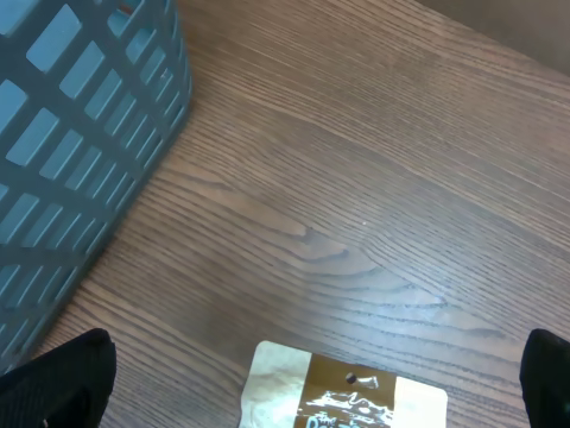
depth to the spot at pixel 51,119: 19 centimeters.
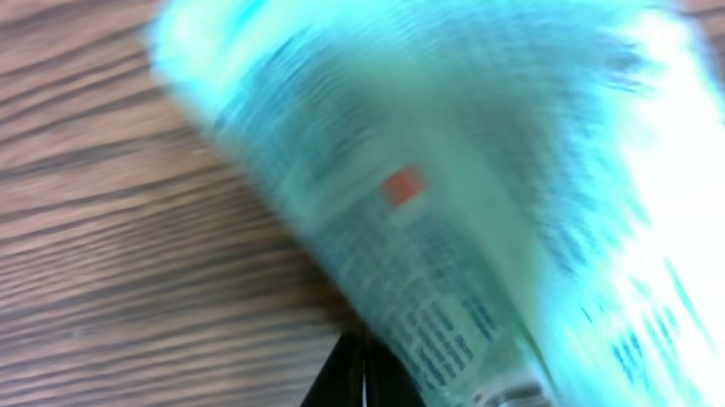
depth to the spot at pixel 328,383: 7 centimeters.
